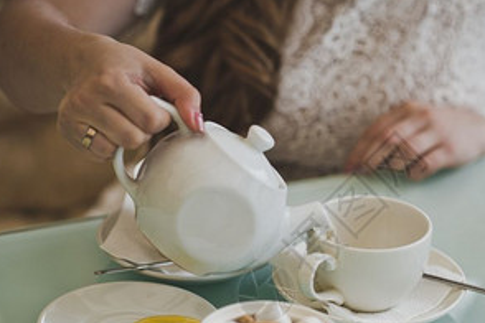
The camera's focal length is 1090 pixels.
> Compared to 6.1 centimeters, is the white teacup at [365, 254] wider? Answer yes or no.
yes
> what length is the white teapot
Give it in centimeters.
17.3 centimeters
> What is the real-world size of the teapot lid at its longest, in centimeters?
7.5 centimeters
